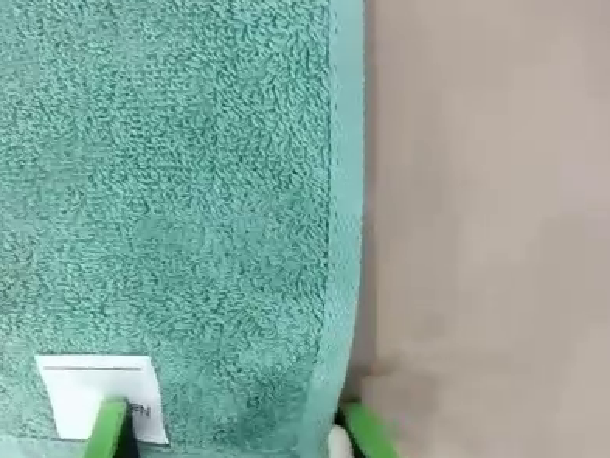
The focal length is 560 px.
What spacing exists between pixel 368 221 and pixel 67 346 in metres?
0.084

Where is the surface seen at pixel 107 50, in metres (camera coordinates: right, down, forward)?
(-0.043, -0.041, 0.117)

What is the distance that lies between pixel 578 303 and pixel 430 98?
0.222 feet

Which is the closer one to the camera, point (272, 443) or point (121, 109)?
point (121, 109)

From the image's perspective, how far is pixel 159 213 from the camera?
0.128 meters

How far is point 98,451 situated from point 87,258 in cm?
4.7

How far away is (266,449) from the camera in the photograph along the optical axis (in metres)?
0.147

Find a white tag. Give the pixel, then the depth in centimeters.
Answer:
[101, 395], 14.2 centimeters

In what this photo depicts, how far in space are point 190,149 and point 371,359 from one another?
0.225ft

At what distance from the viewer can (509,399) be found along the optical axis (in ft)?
0.480

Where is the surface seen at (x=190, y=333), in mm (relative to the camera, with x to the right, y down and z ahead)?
(-28, 26, 137)

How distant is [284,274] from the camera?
13.4 centimetres

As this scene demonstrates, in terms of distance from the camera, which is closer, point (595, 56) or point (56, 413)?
point (595, 56)

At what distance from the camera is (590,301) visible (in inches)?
5.46

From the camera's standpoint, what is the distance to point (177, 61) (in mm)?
118

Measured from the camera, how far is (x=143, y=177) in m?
0.125

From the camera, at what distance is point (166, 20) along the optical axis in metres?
0.116
